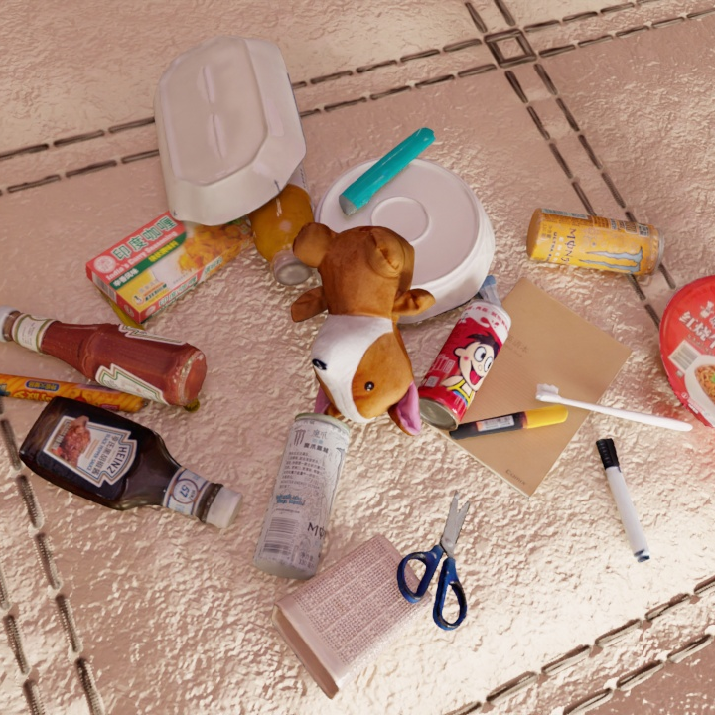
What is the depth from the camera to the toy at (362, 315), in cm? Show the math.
Edge pixels: (361, 226), (361, 423)
Actual span parallel to the image plane: about 18.7 cm
Span in the image = 423 - 226 = 197 px
Focal length: about 910 px
Depth = focal length * actual span / span in the image = 910 * 18.7 / 197 = 86.4 cm
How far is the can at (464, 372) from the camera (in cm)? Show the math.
Edge pixels: (497, 303), (430, 424)
Actual span parallel to the image plane: about 14.0 cm
Span in the image = sqrt((497 - 430)^2 + (424 - 303)^2) = 138 px
Depth = focal length * actual span / span in the image = 910 * 14.0 / 138 = 92.3 cm
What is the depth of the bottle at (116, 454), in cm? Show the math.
Edge pixels: (33, 424), (234, 518)
Actual span parallel to the image plane: about 20.2 cm
Span in the image = sqrt((234 - 33)^2 + (518 - 424)^2) = 222 px
Depth = focal length * actual span / span in the image = 910 * 20.2 / 222 = 82.8 cm
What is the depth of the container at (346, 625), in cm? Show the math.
Edge pixels: (284, 639), (401, 557)
Actual span parallel to the image plane: about 12.5 cm
Span in the image = sqrt((401 - 284)^2 + (639 - 557)^2) = 143 px
Depth = focal length * actual span / span in the image = 910 * 12.5 / 143 = 79.5 cm
